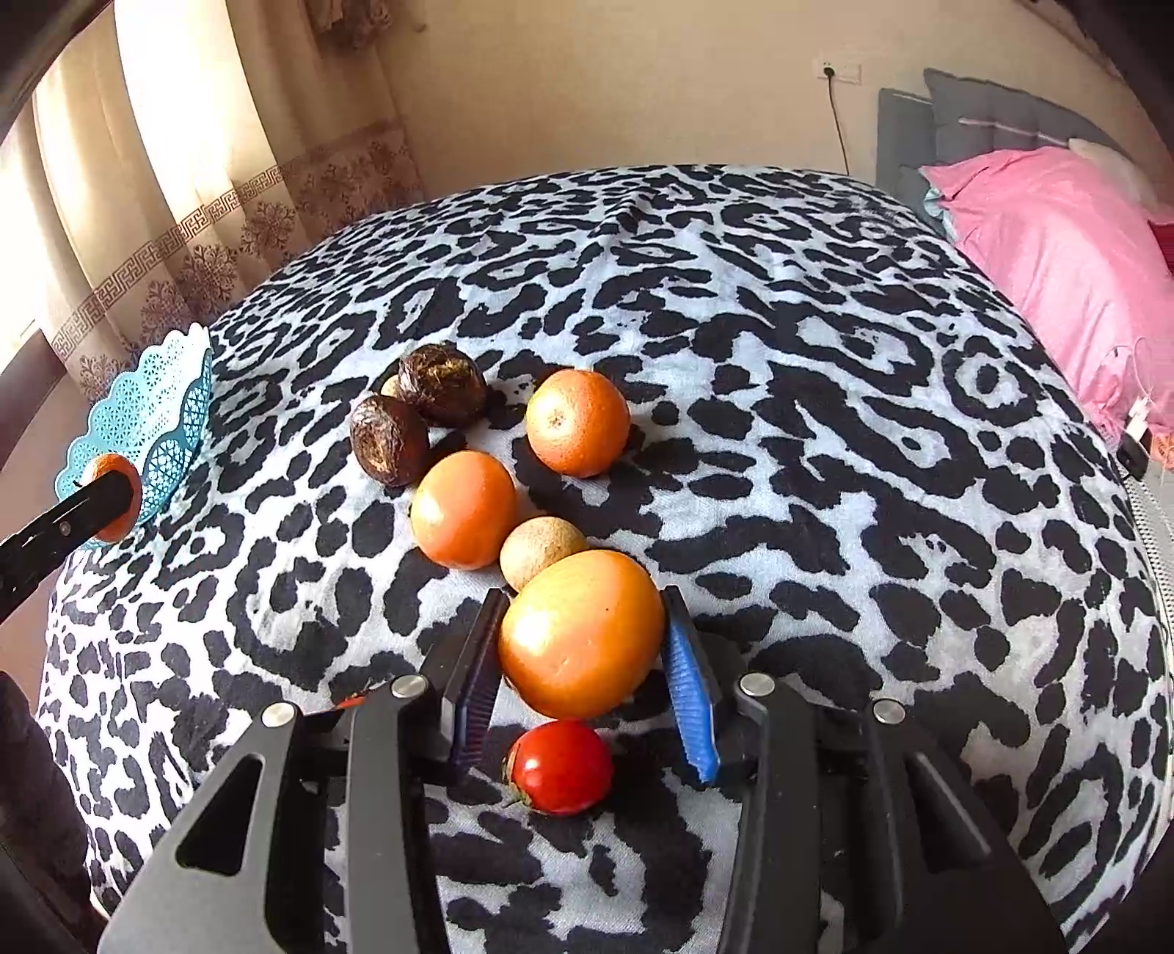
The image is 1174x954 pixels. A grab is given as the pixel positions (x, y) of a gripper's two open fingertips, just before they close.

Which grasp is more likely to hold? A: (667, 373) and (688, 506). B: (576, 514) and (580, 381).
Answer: B

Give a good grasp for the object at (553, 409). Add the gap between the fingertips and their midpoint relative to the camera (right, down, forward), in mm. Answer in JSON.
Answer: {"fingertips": [[519, 415], [654, 473]], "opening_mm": 63, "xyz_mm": [-1, -16, 170]}

